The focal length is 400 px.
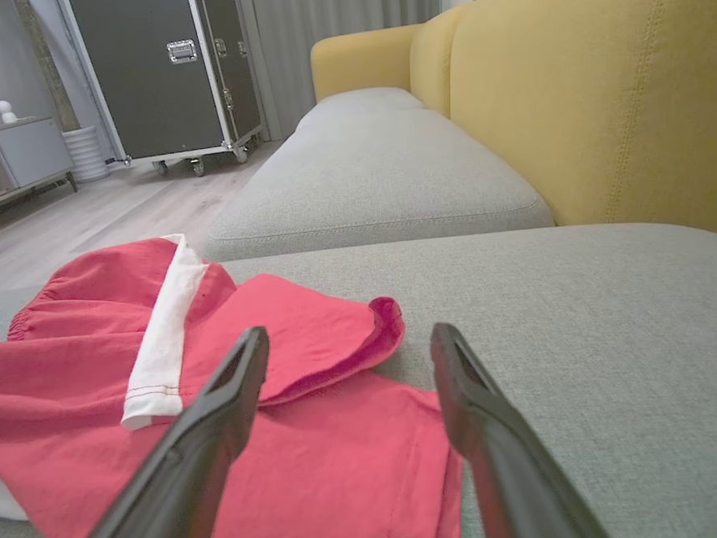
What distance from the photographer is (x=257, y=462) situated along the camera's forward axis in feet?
0.567

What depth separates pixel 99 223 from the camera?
1951 mm

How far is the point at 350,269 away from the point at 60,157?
2964 mm

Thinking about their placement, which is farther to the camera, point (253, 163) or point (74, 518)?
point (253, 163)

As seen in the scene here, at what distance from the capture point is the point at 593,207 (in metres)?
0.574

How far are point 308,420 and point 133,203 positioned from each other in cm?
240.4

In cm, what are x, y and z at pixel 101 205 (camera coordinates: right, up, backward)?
(-147.5, 36.5, -227.6)

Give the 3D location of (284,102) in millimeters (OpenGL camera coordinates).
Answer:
(-616, 1374, -3432)

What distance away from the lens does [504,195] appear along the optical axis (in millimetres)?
626

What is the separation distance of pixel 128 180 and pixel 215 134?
828 mm

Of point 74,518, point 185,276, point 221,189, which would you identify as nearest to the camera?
point 74,518

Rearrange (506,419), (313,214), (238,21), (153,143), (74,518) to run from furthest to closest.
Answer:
1. (238,21)
2. (153,143)
3. (313,214)
4. (74,518)
5. (506,419)

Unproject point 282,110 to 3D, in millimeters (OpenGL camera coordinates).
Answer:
(-634, 1316, -3452)

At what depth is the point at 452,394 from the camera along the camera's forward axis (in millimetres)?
84

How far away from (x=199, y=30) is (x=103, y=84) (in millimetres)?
657

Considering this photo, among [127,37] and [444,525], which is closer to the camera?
[444,525]

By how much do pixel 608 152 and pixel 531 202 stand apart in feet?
0.380

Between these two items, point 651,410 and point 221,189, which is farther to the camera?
point 221,189

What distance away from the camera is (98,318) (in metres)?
0.252

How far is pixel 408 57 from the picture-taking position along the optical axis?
8.168ft

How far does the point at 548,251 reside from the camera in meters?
0.379

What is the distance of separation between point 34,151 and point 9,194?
13.25 inches

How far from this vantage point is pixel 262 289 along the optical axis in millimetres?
279
